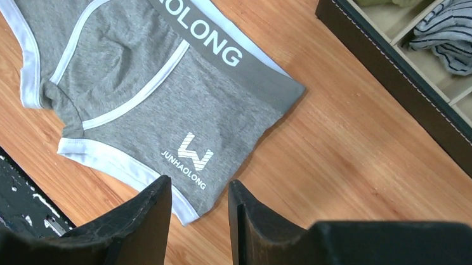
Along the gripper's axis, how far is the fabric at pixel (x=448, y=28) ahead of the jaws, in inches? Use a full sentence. Counting only the direction the gripper points, the fabric at pixel (x=448, y=28) is ahead of the jaw tips by 4 inches.
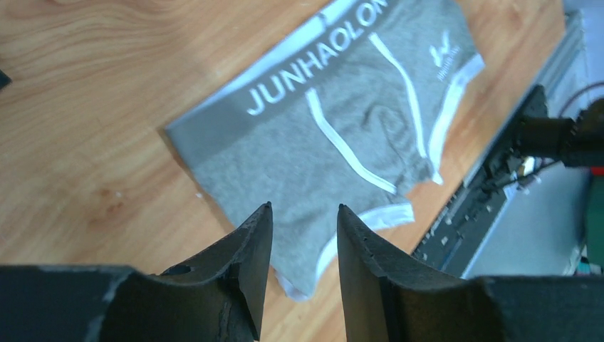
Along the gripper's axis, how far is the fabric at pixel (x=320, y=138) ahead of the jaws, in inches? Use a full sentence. Counting only the direction the gripper points, the fabric at pixel (x=320, y=138) is ahead of the jaw tips by 4 inches.
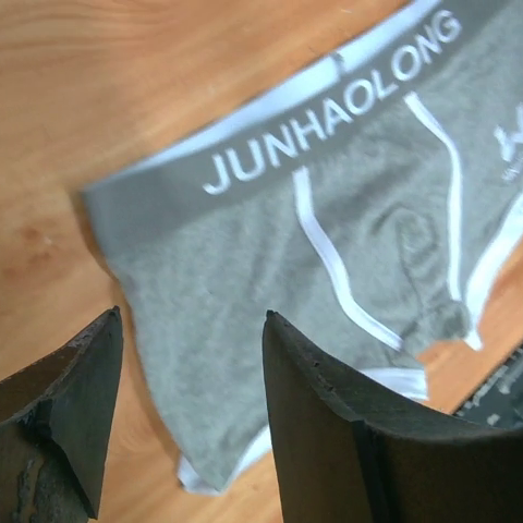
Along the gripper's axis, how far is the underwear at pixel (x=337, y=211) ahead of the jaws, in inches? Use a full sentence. Counting only the direction the gripper points, the underwear at pixel (x=337, y=211) is ahead of the jaw tips by 4 inches.
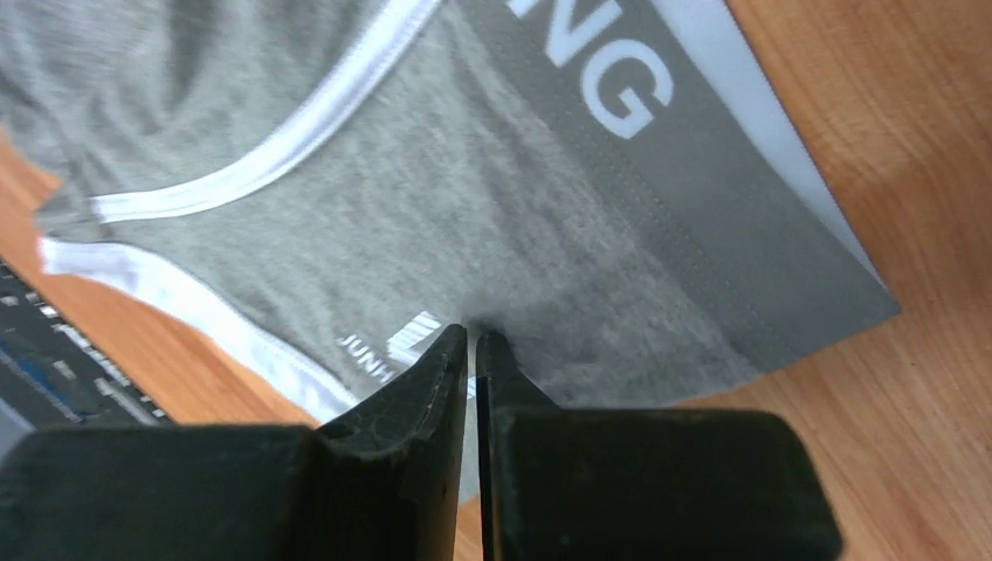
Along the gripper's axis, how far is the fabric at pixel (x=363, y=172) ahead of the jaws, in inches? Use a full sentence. Counting only the direction the gripper points, the fabric at pixel (x=363, y=172) is ahead of the jaw tips by 1 inch.
